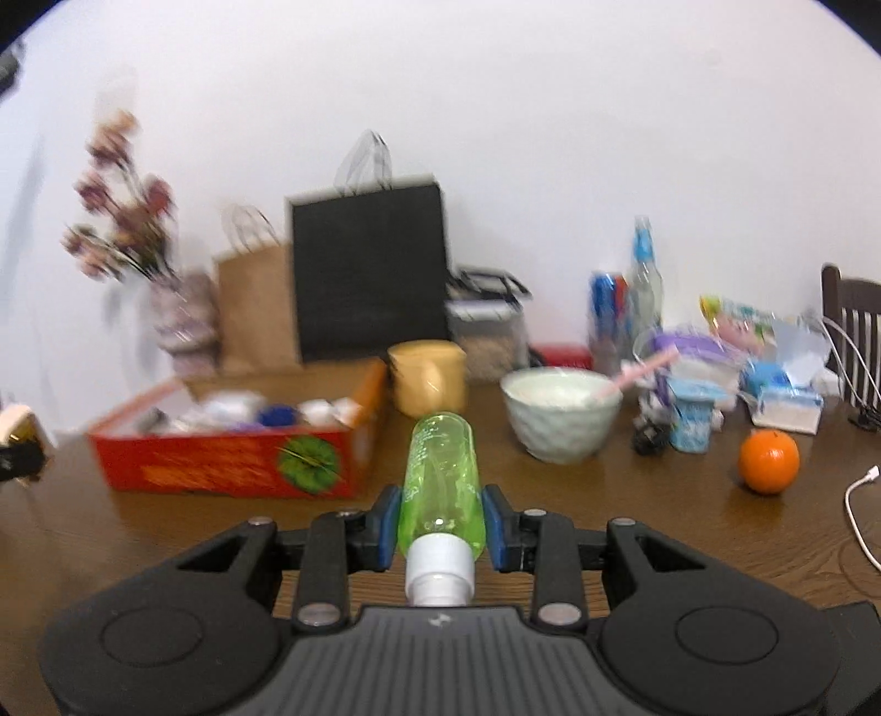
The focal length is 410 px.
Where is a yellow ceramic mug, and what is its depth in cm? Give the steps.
Position in the image: (429, 375)
Edges: (393, 383), (466, 374)
Apparent span = sqrt((466 - 393)^2 + (383 - 374)^2) = 74 px
Physical span: about 9.5 cm
Depth = focal length * physical span / apparent span = 410 * 9.5 / 74 = 52.6 cm
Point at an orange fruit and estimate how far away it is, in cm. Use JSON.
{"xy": [768, 462], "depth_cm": 27.3}
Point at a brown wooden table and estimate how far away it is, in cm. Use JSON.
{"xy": [688, 529], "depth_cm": 27.0}
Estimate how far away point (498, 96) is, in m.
0.578
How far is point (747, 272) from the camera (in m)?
0.620
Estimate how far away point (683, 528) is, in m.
0.272
